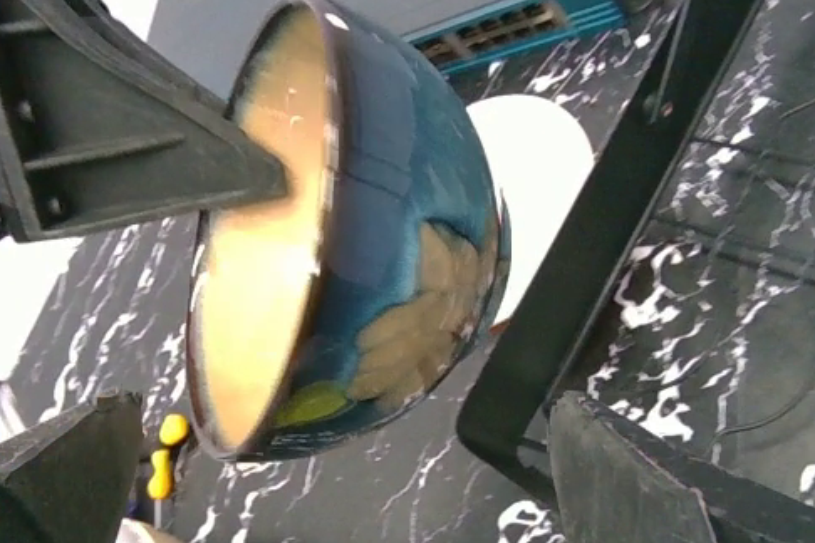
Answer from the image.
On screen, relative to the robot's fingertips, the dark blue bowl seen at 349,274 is higher.
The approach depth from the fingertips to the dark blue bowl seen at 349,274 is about 1.5 cm.
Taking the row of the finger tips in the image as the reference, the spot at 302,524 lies below it.
